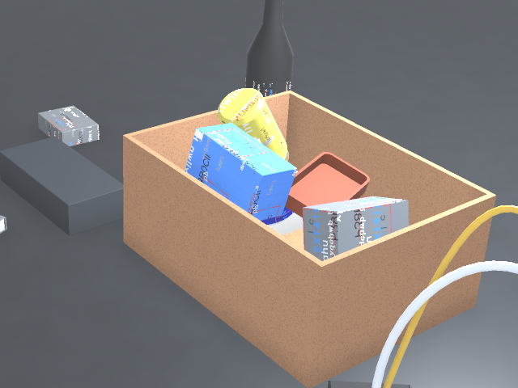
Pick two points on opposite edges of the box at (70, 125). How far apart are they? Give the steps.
Real size ≈ 8.9 cm
Edges: (43, 131), (93, 121)
Size in pixels = sqrt((93 - 43)^2 + (131 - 121)^2) = 51 px
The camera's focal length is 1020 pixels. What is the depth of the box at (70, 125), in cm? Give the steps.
Distance = focal length * real size / size in pixels = 1020 * 8.9 / 51 = 178.0 cm
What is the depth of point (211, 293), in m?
1.31
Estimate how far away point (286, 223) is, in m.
1.49
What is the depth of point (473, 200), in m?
1.27
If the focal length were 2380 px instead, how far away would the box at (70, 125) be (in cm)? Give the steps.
Distance = focal length * real size / size in pixels = 2380 * 8.9 / 51 = 415.3 cm
